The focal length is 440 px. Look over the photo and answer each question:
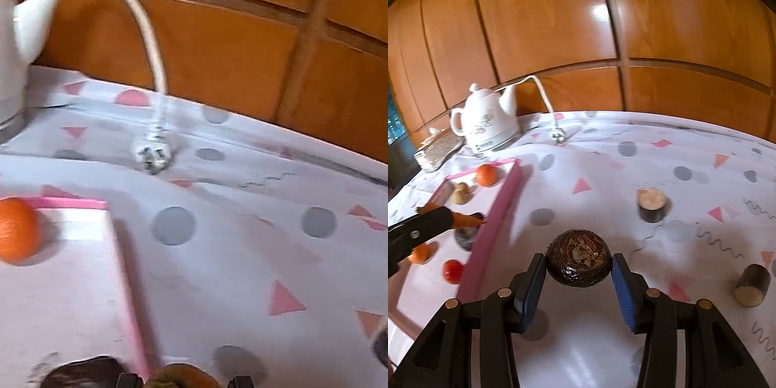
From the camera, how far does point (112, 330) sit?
0.744ft

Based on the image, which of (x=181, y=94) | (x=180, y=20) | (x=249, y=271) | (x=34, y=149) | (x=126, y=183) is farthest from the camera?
(x=181, y=94)

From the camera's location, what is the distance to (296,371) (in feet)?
0.77

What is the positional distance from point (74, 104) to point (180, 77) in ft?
0.39

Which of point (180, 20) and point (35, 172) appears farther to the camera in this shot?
point (180, 20)

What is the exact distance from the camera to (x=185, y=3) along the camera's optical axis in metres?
0.45

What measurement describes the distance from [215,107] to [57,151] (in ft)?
0.65

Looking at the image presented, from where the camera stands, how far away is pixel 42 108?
1.523ft

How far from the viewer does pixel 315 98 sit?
485 millimetres

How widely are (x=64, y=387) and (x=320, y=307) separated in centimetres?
19.4

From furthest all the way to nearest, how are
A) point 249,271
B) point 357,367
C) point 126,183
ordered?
point 126,183
point 249,271
point 357,367

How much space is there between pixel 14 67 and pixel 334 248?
0.32 m

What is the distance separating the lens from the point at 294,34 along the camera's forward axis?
1.483 ft

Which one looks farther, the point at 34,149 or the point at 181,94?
the point at 181,94

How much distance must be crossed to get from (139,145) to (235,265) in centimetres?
14.9

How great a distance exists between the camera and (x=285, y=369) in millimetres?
233

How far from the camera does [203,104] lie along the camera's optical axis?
500mm

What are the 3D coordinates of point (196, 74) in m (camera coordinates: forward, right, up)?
(0.486, 0.002, 0.135)

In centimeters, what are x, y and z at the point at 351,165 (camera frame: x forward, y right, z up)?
(48.7, 18.0, 3.7)

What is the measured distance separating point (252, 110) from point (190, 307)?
0.30m

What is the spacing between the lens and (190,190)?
0.34 meters

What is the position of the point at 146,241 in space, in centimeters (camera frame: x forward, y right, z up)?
(29.7, -3.2, -3.2)
